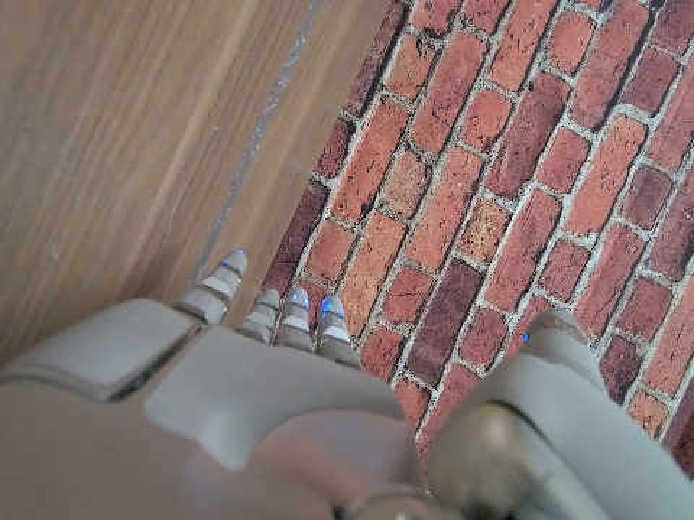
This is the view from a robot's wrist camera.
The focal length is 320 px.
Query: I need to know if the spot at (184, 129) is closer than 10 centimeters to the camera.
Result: no
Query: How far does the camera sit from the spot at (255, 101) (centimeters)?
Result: It's roughly 23 centimeters from the lens.
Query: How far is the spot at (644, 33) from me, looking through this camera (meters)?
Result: I'd estimate 0.53 meters.
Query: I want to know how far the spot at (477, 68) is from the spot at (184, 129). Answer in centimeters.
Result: Roughly 51 centimeters in a straight line.
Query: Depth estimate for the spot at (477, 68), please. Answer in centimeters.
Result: Maybe 52 centimeters.
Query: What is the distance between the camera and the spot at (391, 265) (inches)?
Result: About 20 inches from the camera.
